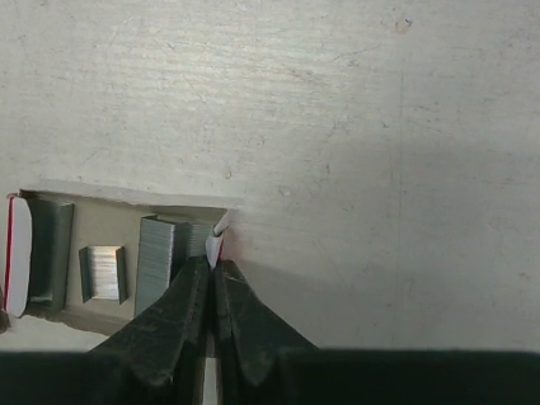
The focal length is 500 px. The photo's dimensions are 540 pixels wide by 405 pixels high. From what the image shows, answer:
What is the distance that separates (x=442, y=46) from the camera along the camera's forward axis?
5.37 inches

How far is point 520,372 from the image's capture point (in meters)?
0.035

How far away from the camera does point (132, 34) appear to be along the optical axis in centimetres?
14.5

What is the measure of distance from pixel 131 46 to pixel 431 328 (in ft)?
0.391

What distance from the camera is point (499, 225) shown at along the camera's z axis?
140 millimetres

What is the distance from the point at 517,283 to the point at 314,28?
89 millimetres

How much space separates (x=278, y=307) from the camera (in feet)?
0.491

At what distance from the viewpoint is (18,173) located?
154 millimetres

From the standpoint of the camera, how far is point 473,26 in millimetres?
135

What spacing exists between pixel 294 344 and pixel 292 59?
85 mm

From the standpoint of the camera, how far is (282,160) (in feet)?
0.474

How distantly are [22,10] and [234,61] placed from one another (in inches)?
2.72

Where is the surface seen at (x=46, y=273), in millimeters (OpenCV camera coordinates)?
(-70, 22, 151)

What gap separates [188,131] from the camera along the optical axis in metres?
0.146

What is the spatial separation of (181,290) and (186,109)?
0.190 feet

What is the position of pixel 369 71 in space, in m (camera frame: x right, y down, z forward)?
(0.027, -0.036, 0.139)

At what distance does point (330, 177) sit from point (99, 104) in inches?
2.86

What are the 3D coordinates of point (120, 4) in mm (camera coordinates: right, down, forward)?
(-44, -59, 144)
